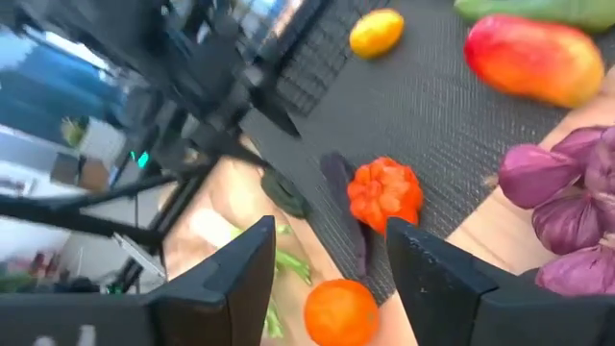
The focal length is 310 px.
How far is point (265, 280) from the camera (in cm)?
8.9
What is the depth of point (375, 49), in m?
0.441
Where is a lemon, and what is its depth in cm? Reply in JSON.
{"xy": [378, 31], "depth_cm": 42.8}
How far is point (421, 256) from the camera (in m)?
0.080
